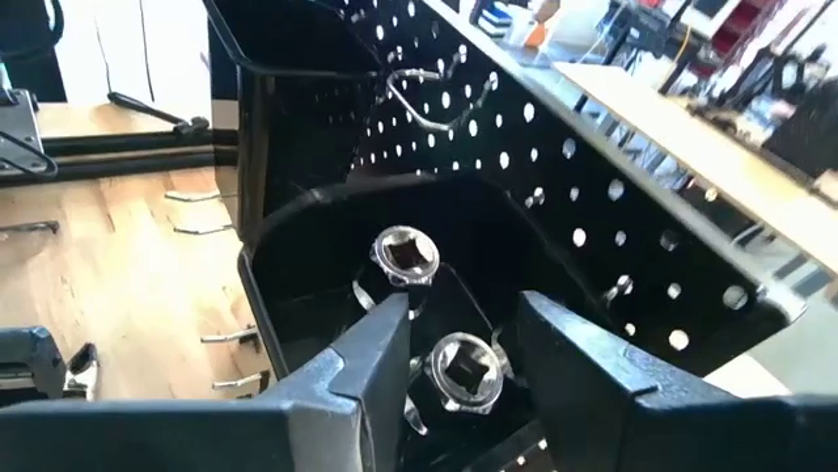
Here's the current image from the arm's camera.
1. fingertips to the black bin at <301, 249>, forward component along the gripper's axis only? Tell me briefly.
Something like 0.047m.
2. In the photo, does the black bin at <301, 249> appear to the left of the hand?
yes
